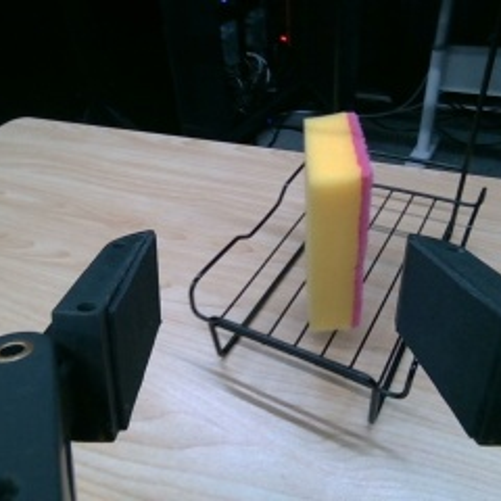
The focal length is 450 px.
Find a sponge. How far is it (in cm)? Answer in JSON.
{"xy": [339, 172], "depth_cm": 21.0}
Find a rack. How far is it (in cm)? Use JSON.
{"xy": [259, 316], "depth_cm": 33.9}
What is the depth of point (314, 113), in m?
1.974
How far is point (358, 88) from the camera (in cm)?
197.1
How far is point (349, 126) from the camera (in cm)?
24.2
